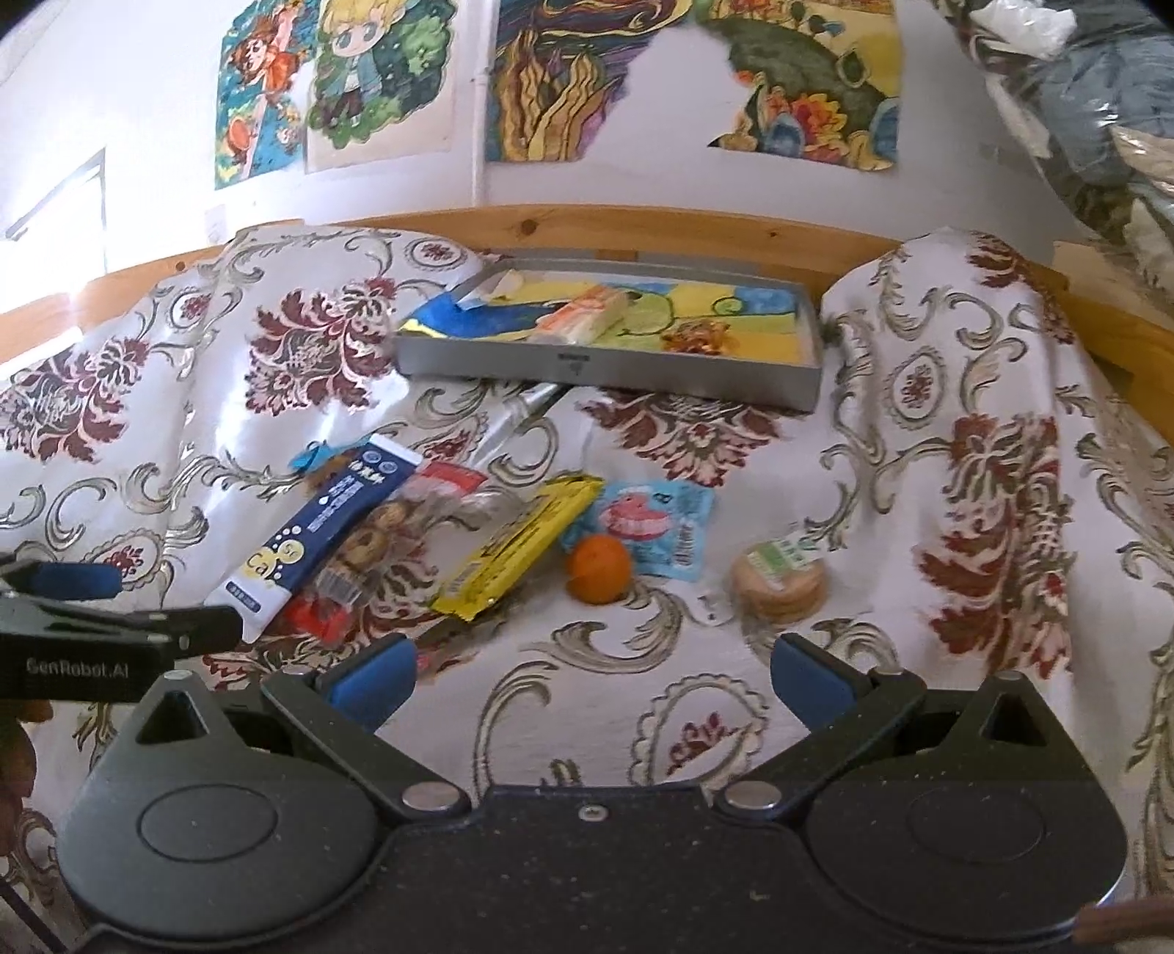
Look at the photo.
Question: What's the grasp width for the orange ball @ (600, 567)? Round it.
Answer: 4 centimeters

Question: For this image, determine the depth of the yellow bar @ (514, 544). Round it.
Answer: 28 centimeters

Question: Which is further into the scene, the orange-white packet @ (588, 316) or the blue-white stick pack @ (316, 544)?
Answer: the orange-white packet

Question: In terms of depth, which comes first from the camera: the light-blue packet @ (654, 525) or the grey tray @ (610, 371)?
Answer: the light-blue packet

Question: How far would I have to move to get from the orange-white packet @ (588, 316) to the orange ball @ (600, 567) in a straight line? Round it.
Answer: 26 centimeters

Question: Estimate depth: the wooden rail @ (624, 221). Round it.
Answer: 56 centimeters

